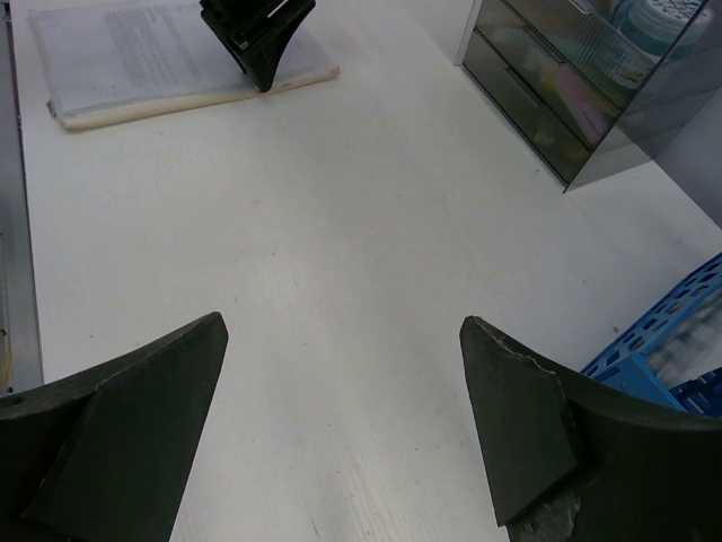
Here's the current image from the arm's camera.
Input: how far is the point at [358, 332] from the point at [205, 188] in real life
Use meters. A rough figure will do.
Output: 0.22 m
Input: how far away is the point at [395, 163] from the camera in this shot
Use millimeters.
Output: It's about 502 mm away.
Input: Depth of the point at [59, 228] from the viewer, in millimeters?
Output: The depth is 405 mm.
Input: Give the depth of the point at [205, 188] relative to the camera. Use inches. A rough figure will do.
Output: It's 18 in away.
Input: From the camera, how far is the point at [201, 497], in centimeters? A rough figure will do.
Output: About 31 cm.
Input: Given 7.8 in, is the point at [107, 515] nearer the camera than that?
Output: Yes
